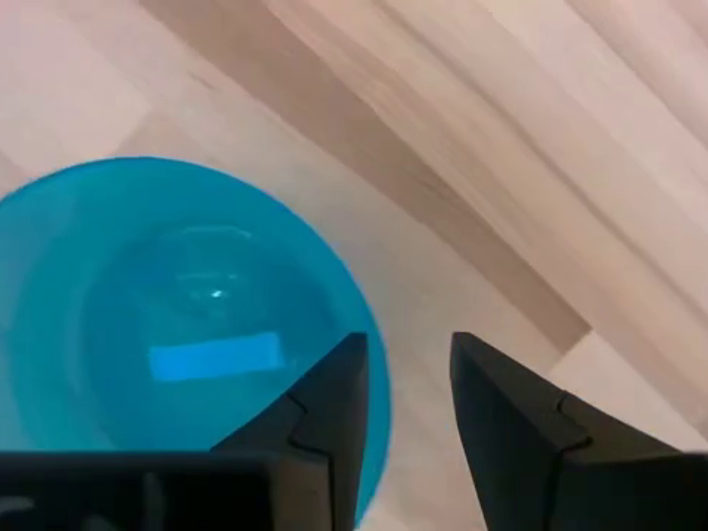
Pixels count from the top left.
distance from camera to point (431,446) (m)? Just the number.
0.159
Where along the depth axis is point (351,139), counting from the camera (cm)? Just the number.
15.2
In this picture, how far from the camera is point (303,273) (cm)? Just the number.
15.5
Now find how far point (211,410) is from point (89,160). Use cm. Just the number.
9.1
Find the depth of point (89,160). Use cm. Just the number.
15.6
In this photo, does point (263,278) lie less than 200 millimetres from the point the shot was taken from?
Yep.
